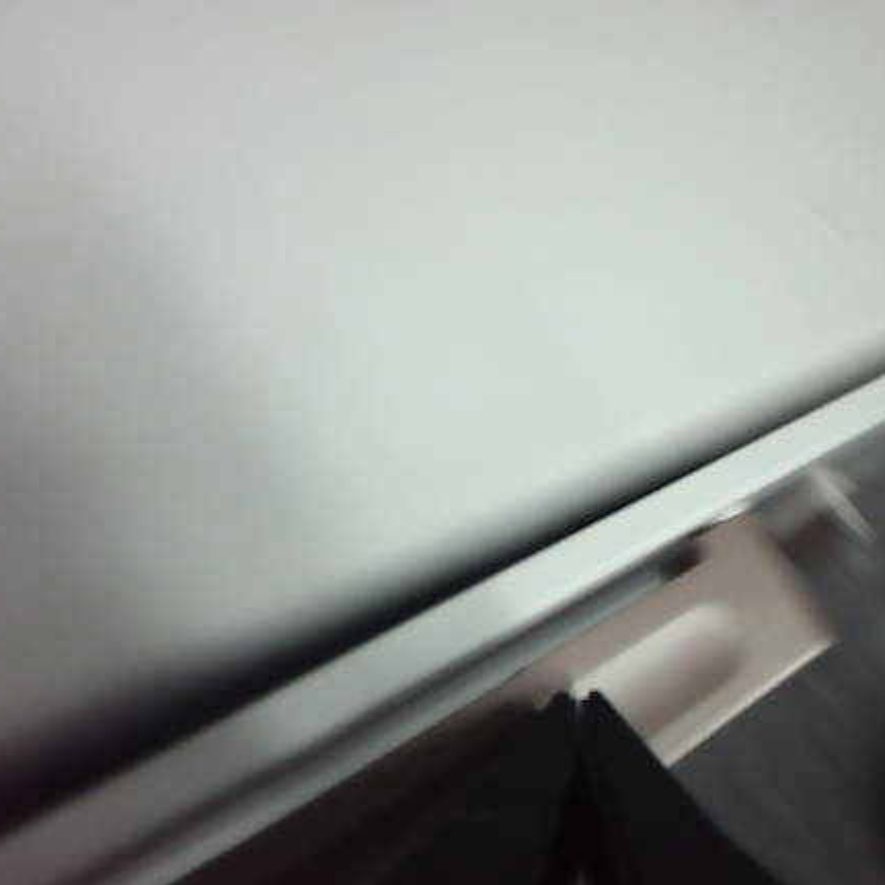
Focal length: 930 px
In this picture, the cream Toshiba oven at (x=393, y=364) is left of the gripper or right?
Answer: left
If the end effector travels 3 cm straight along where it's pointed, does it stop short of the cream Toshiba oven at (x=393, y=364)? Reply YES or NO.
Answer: NO
